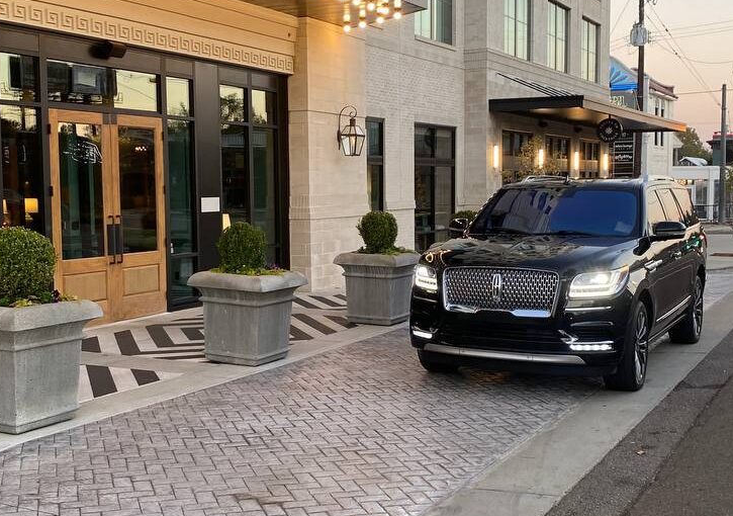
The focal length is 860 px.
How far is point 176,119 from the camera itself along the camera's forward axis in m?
12.8

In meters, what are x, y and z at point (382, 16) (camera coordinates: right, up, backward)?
(0.28, 4.20, -14.97)

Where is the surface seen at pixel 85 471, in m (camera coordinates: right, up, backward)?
(-1.87, -1.42, -5.69)

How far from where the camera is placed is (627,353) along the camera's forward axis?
25.4 ft

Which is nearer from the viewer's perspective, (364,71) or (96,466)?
(96,466)

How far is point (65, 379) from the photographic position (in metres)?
6.73

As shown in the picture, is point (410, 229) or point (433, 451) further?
point (410, 229)

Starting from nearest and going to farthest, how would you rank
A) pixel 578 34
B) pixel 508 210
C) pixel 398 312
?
pixel 508 210, pixel 398 312, pixel 578 34

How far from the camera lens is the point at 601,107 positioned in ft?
77.3

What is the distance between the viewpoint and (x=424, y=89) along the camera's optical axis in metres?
19.9

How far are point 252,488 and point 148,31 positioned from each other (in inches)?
328

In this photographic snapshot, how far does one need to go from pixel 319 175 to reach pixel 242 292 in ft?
23.1

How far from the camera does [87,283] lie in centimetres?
1125

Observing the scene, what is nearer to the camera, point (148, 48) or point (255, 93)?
point (148, 48)

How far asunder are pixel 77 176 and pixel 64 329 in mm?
5075

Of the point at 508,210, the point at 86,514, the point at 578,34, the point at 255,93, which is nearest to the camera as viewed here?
the point at 86,514

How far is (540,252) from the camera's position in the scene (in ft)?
26.0

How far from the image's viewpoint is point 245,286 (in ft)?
28.8

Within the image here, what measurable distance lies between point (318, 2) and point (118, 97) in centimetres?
386

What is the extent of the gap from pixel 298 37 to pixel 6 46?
6.15 metres

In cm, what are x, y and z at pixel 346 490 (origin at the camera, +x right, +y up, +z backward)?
(-13, -145, -541)

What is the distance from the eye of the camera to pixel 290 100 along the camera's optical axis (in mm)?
15342

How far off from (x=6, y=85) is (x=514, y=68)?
16.1 m
